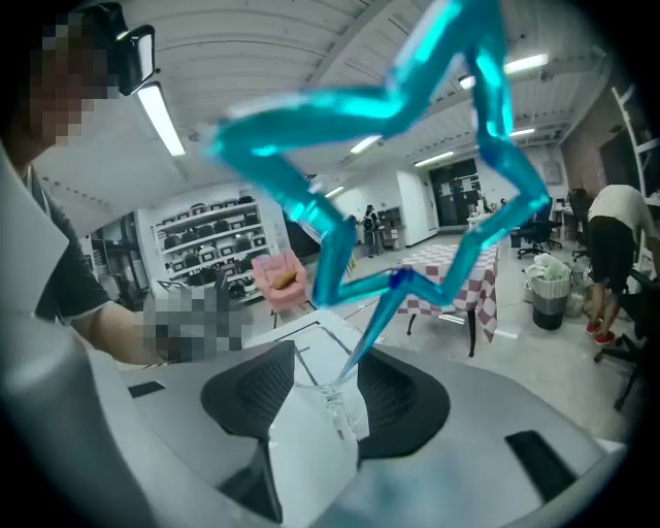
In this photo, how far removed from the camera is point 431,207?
5.076m

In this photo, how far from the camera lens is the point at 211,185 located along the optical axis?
2776 mm

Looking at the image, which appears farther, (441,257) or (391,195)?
(391,195)

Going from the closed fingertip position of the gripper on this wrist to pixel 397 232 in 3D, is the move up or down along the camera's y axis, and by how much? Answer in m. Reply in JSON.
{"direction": "up", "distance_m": 1.046}

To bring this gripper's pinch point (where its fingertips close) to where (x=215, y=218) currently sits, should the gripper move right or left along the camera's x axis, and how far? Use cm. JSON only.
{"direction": "left", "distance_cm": 218.7}

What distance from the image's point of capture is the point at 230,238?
2.750 metres

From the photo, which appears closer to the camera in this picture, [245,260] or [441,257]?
[441,257]

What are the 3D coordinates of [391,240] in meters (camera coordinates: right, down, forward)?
(1.954, -0.738, 4.636)

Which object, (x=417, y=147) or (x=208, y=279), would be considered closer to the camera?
(x=208, y=279)

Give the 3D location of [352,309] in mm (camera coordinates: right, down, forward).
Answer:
(308, 590, 1973)

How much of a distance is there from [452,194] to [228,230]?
7.106 meters

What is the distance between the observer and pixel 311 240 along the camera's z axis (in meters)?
6.313

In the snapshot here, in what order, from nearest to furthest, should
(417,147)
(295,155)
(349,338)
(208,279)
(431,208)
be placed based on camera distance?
(349,338) → (208,279) → (295,155) → (417,147) → (431,208)

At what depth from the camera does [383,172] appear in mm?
4235

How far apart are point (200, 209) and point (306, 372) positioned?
3337 millimetres

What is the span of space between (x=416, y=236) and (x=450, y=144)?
3.026 meters

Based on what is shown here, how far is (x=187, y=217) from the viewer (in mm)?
2223

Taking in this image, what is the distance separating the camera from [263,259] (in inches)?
88.28

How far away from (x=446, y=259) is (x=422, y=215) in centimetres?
482.4

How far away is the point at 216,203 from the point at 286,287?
216.8 centimetres

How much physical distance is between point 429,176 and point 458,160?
4.148 ft

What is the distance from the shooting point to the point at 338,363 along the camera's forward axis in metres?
0.230

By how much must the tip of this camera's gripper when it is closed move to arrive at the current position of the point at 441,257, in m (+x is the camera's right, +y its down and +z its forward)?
(0.819, -0.105, 0.870)

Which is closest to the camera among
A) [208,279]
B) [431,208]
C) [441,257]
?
[441,257]

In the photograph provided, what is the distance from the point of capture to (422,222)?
15.619ft

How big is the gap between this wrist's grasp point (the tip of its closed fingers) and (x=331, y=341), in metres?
0.208

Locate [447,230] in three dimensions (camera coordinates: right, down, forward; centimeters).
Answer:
(468.3, -134.6, 524.5)
